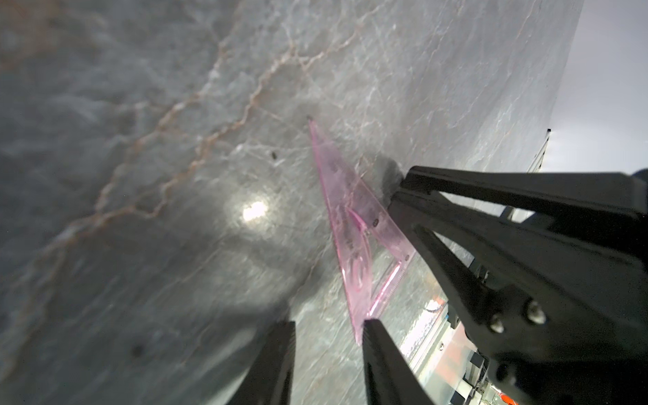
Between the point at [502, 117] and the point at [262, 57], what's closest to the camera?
The point at [262, 57]
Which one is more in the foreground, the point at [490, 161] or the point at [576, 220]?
The point at [576, 220]
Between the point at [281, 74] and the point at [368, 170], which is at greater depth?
The point at [368, 170]
